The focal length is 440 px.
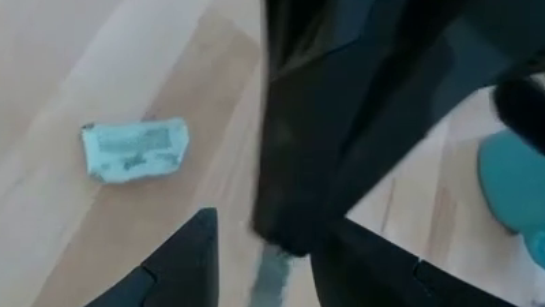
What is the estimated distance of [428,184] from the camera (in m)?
0.372

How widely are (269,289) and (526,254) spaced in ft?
1.333

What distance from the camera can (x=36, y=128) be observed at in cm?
20.5

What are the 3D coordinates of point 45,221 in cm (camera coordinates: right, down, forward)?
(-10.7, 3.2, 19.7)

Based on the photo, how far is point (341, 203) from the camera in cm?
8.6

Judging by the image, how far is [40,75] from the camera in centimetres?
21.2

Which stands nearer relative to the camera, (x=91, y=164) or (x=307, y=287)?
(x=91, y=164)

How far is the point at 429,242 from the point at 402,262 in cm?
29.8

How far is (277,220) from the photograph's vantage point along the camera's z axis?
0.085 meters

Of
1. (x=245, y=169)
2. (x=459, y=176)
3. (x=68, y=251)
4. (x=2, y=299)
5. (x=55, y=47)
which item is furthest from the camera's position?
(x=459, y=176)

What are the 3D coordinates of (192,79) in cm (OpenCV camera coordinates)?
(-4.9, -4.5, 26.6)

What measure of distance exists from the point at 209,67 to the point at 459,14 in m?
0.205

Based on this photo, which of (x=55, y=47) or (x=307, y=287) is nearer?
(x=55, y=47)

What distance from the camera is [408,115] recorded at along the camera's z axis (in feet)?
0.286

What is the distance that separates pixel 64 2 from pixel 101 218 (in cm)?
12.2

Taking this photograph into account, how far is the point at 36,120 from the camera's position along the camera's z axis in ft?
0.675

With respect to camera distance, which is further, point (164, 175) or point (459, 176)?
point (459, 176)

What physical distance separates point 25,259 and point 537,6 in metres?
0.204

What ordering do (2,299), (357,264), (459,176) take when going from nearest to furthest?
(357,264) → (2,299) → (459,176)

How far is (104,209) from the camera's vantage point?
0.704 feet

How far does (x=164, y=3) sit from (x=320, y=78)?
216mm

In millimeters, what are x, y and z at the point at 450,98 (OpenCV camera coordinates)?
(34, -11, 90)

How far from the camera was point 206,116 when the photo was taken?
26.6cm
